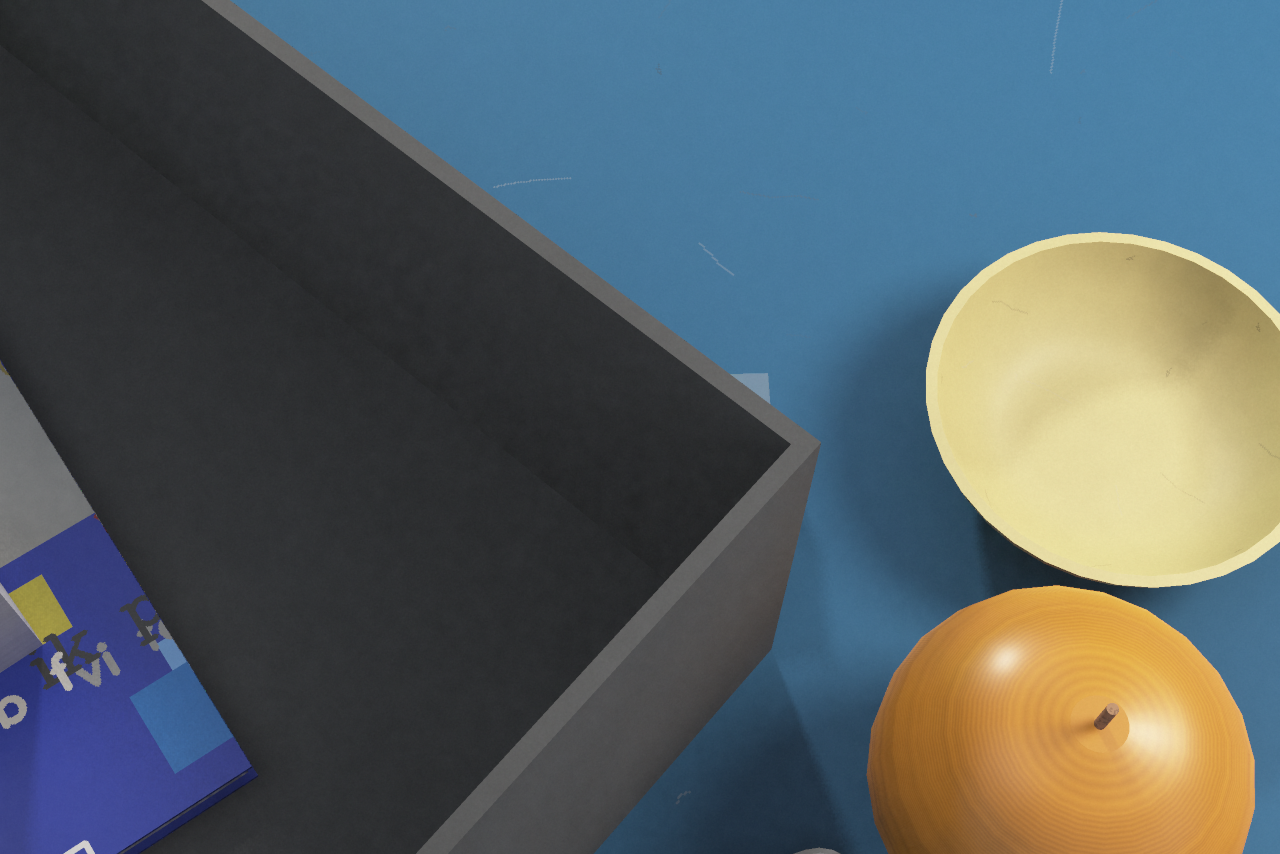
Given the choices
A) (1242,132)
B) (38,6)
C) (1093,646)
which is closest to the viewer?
(1093,646)

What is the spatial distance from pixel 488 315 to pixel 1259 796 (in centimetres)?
22.2

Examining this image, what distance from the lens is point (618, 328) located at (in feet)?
1.132

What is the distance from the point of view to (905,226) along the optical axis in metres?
0.493

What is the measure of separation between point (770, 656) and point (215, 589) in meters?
0.143

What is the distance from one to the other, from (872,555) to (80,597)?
7.95 inches

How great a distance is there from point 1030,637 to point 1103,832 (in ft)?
0.140

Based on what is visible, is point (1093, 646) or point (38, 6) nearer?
point (1093, 646)

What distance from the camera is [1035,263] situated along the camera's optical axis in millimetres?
458

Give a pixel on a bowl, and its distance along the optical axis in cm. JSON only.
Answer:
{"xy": [1113, 408], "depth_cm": 46.3}

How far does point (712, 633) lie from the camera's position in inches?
14.14

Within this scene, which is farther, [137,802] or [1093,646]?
[137,802]

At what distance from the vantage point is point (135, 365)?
46.6 cm

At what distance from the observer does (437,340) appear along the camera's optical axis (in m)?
0.429

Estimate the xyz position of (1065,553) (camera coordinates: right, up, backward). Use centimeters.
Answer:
(10.8, -3.2, -43.3)

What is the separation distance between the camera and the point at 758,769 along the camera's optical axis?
1.381 ft

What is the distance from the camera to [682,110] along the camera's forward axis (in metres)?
0.511

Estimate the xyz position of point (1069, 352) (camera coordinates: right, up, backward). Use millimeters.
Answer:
(118, 21, -470)
